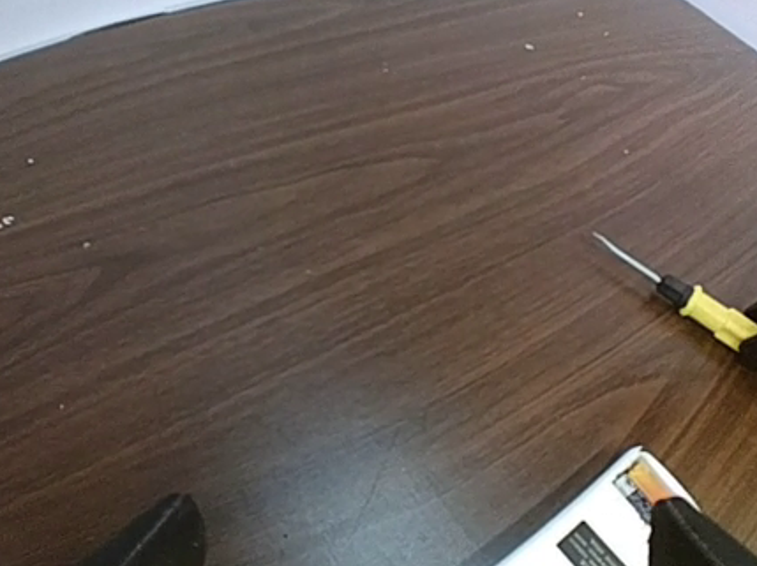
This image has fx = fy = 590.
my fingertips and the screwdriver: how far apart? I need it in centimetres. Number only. 26.3
